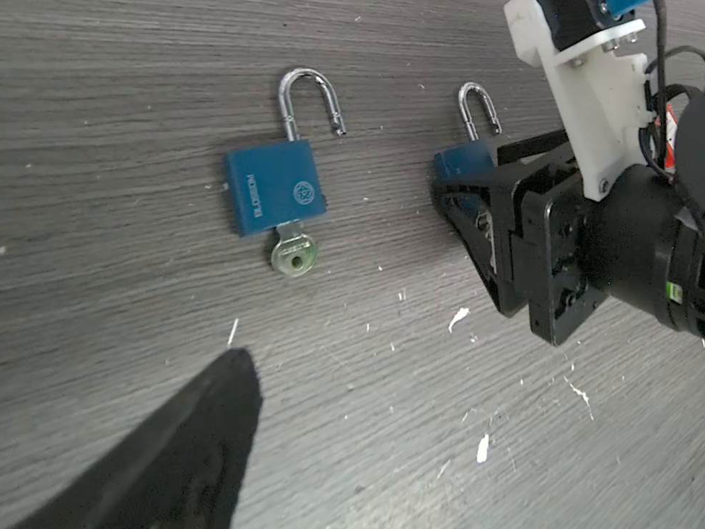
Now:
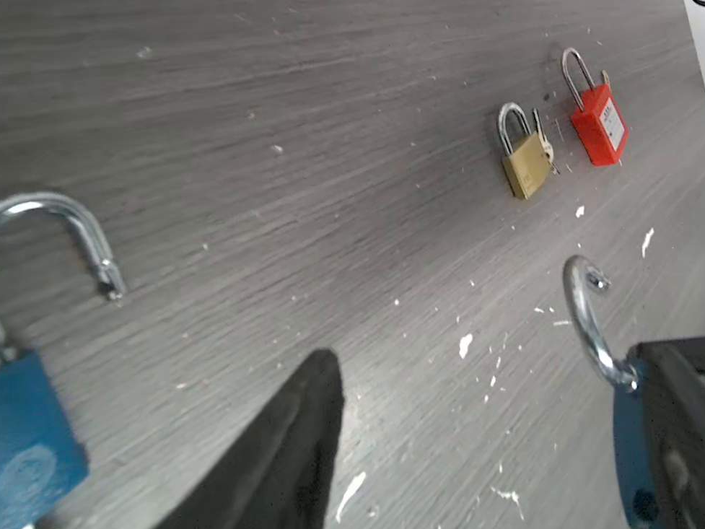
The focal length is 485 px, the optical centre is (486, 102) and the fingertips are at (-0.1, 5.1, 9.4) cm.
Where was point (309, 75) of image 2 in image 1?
[440, 49]
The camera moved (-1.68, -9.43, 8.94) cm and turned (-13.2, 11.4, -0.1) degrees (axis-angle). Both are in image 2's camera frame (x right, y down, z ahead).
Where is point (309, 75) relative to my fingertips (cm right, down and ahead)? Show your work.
In image 1: (440, 49)
Lens distortion: small
Without the rotation = (440, 49) rotated by (13.2, -11.4, 0.1) degrees = (334, -75)
Disparity in y = -75 − 75 = -150 px
Pixels from centre = -75 − 102 = -177 px
Depth = (focal length × move down − pixels from centre × move ahead) ÷ disparity = (485 × (-9.43) − (-177) × 8.94) ÷ (-150) = (-4573.55 − (-1582.38)) ÷ (-150) = -2991.17 ÷ (-150) = 19.9 cm
Right of the camera = (x − centre x) × depth ÷ focal length = (309 − 486) × 19.9 ÷ 485 = -7.3 cm
Down from the camera = (y − centre y) × depth ÷ focal length = (75 − 102) × 19.9 ÷ 485 = -1.1 cm
From the fingertips = (right, down, depth) − fingertips = (-7.3, -1.1, 19.9) − (-0.1, 5.1, 9.4) = (-7.2, -6.2, 10.5) cm
Is that point where the fingertips would close? no
